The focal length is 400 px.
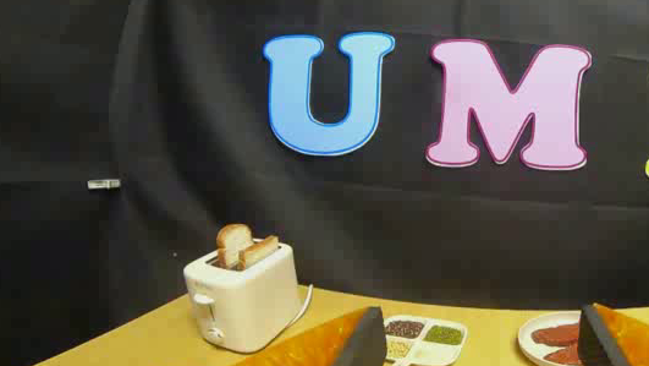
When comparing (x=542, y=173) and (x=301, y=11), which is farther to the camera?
(x=301, y=11)

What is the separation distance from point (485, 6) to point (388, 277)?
753mm

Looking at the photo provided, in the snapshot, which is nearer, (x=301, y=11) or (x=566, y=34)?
(x=566, y=34)

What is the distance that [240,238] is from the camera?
720 millimetres

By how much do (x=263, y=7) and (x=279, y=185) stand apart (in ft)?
1.682

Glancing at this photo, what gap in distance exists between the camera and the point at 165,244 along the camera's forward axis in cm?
115.7

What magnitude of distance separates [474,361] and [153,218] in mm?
985

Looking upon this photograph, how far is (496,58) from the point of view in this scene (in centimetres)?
77.1

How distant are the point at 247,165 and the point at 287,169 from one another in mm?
112

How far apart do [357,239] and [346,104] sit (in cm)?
35.1

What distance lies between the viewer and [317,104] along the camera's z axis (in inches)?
36.27

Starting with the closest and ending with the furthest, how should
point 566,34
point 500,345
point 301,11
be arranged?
point 500,345
point 566,34
point 301,11

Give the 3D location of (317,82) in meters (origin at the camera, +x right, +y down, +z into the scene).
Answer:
(-0.027, -0.262, 0.917)

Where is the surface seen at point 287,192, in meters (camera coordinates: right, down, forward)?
(-0.091, 0.027, 0.972)

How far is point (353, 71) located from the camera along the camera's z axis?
882mm

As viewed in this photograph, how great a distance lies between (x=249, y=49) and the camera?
97.6cm

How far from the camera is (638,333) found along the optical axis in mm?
91

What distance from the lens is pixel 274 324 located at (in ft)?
2.236

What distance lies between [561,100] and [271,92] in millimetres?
679

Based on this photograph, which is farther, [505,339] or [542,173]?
[542,173]

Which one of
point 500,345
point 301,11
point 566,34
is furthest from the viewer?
point 301,11

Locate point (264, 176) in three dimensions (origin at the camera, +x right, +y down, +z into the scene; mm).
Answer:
(-150, -14, 987)

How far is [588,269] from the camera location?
75.2 centimetres
